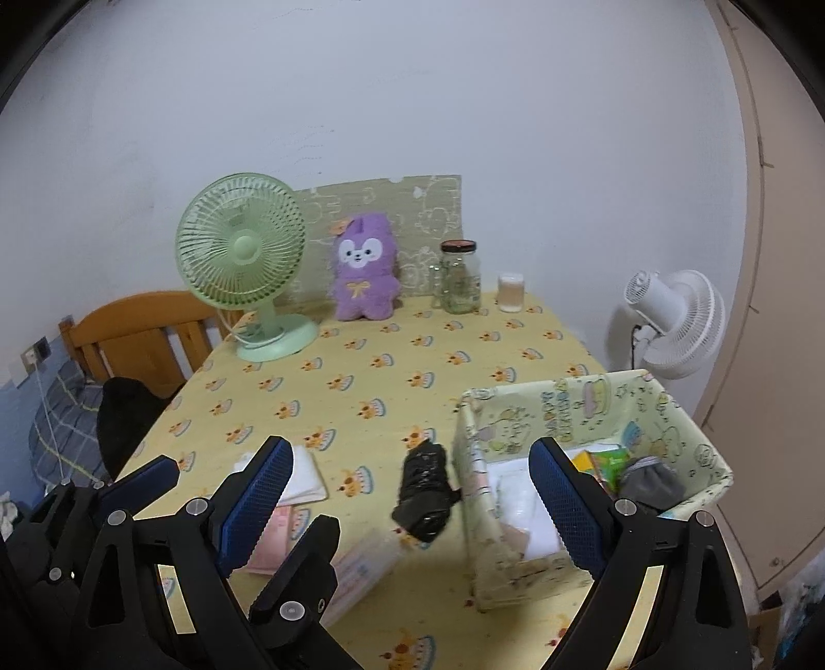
Which side edge, right or left, would the patterned fabric box at (x=665, y=408) leave the frame through if it took the longest horizontal path out?
(A) right
(B) left
(B) left
Is the grey pouch farther from the left or right edge of the photo?
(A) right
(B) left
(B) left
Would an on-camera flash light the grey pouch less strongly than the green desk fan at (x=242, y=263)?
(A) yes
(B) no
(B) no
Copying the photo's arrangement of the white fan at (x=670, y=320) and the green desk fan at (x=242, y=263) onto a shelf, which side would the green desk fan at (x=242, y=263) occupy, right or left?
(A) left
(B) right
(A) left
If every pixel's x is replaced by image width minus x, does the grey pouch then sit to the left or right of the purple plush?
(A) right
(B) left
(B) left
Would the NumPy slice img[:, img.shape[1] // 2:] include the white fan at (x=670, y=320)?
(A) no
(B) yes
(B) yes
